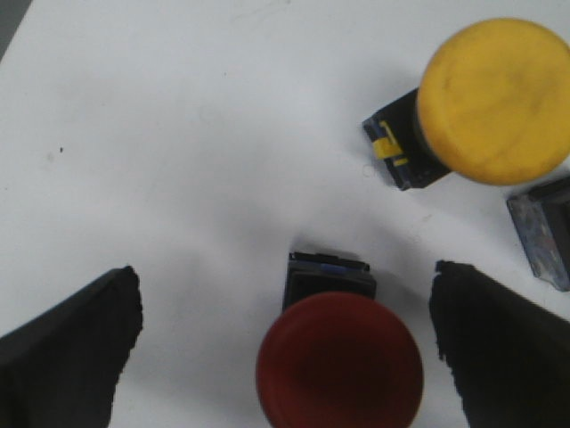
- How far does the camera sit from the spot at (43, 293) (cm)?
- About 17.6 cm.
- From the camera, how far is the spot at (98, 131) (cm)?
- The depth is 17.5 cm.
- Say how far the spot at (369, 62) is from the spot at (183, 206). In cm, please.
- It's about 9.4 cm.
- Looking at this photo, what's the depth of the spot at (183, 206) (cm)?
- Roughly 17.5 cm from the viewpoint.
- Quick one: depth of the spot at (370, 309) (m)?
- 0.101 m, roughly.
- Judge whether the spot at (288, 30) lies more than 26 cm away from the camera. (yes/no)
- no
